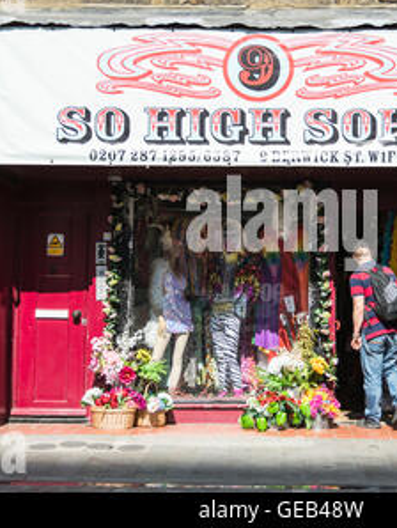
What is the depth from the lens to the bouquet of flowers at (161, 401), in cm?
903.1
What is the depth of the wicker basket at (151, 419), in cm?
906.2
